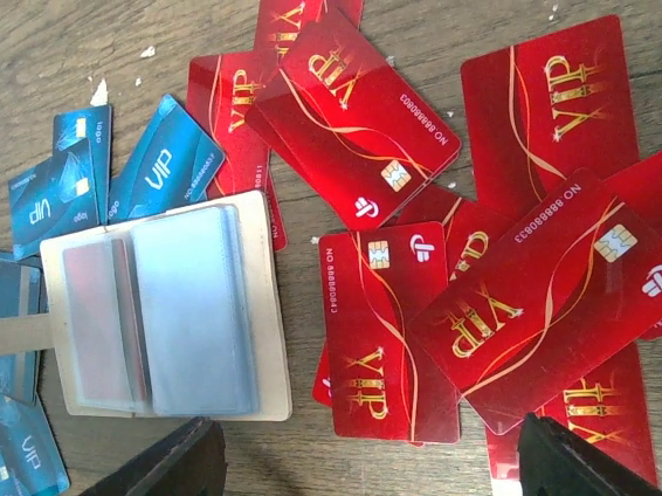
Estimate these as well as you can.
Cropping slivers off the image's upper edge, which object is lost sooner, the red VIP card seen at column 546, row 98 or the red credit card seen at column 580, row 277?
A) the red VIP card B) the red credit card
A)
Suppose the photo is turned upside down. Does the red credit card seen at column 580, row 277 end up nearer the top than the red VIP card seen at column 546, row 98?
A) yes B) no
A)
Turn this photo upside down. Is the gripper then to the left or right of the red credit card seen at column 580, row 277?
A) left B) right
B)
